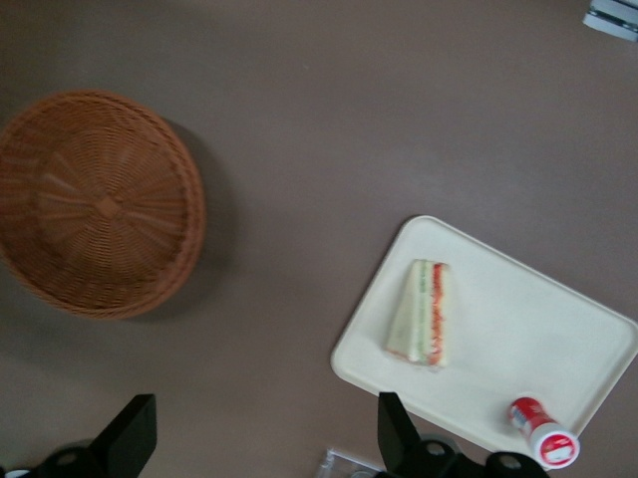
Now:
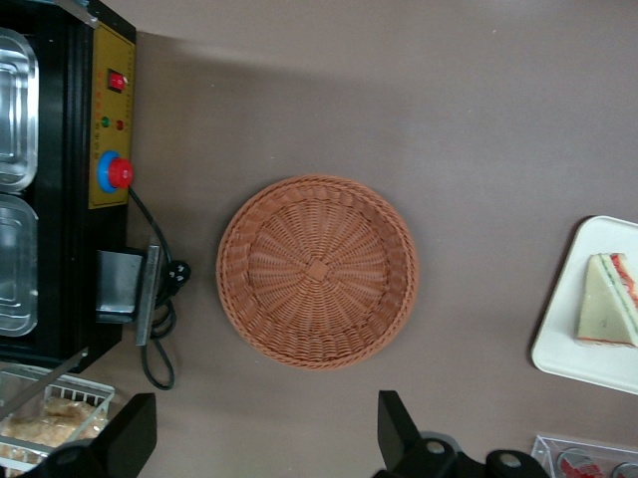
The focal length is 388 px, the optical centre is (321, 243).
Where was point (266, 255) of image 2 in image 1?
[57, 178]
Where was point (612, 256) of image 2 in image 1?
[436, 265]
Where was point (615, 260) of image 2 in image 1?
[436, 269]
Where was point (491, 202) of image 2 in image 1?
[315, 175]
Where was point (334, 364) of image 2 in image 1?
[98, 314]
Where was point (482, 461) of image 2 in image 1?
on the gripper
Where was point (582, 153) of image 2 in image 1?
[421, 143]
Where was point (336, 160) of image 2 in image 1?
[153, 91]
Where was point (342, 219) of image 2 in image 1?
[143, 155]
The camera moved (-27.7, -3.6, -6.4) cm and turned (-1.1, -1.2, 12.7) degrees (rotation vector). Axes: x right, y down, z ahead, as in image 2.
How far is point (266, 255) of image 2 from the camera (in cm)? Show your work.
Match in image 1: (57, 178)
Lens distortion: small
Without the rotation = (57, 178) rotated by (1.1, 1.2, -12.7) degrees = (60, 229)
Parallax in x = 60 - 266 = -206 px
Pixels from centre = 60 - 321 = -261 px
Depth = (focal length * move right - pixels from centre * move ahead) / parallax = (388 * (-27.7) - (-261) * (-6.4)) / (-206) = (-10747.6 - 1670.4) / (-206) = -12418 / (-206) = 60.3 cm
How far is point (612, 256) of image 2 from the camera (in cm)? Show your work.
Match in image 1: (436, 265)
Lens distortion: small
Without the rotation = (436, 265) rotated by (1.1, 1.2, -12.7) degrees = (446, 231)
Parallax in x = 446 - 612 = -166 px
Pixels from centre = 446 - 321 = 125 px
Depth = (focal length * move right - pixels from centre * move ahead) / parallax = (388 * (-27.7) - 125 * (-6.4)) / (-166) = (-10747.6 - (-800)) / (-166) = -9947.6 / (-166) = 59.9 cm
